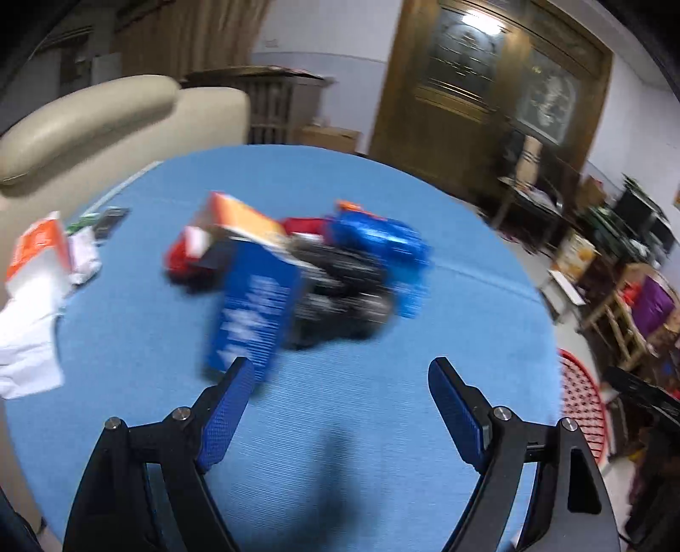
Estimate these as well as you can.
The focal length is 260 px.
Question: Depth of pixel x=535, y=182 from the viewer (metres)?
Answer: Pixel x=535, y=182 sits about 1.856 metres away.

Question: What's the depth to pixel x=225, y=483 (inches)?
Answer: Estimated at 4.9 inches.

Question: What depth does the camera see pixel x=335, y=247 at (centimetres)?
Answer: Close to 21.0 centimetres.

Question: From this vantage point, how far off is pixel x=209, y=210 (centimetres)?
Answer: Looks like 19.6 centimetres.

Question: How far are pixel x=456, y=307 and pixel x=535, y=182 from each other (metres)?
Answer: Around 2.626 metres.

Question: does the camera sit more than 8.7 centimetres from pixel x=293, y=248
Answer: yep

